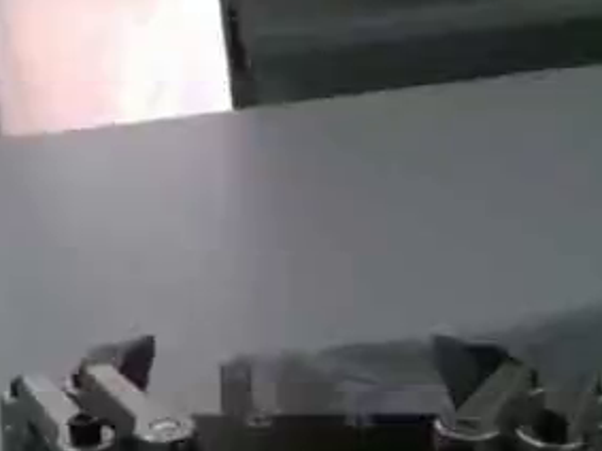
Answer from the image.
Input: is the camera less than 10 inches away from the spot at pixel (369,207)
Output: Nope
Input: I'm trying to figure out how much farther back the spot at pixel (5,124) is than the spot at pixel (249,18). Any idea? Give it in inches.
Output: ~20.9 inches
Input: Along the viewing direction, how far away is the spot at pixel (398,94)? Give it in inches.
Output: ~26.6 inches
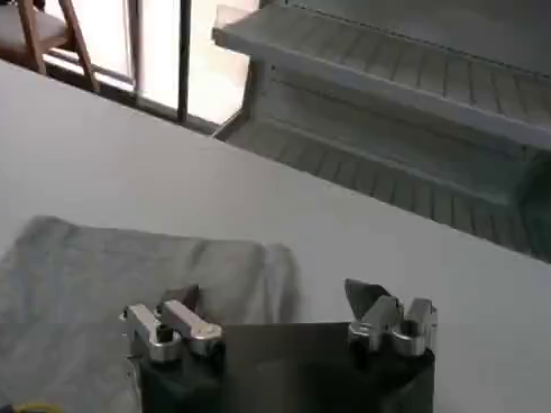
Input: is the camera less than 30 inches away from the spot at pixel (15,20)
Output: Nope
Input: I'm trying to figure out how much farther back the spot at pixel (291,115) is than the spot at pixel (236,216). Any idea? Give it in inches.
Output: ~39.4 inches
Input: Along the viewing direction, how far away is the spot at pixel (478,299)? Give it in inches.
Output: ~10.7 inches
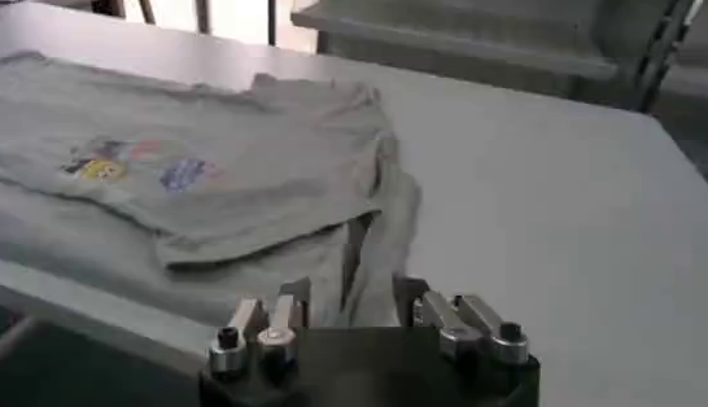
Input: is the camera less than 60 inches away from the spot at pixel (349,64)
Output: Yep
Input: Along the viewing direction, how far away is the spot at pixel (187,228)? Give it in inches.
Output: ~13.1 inches
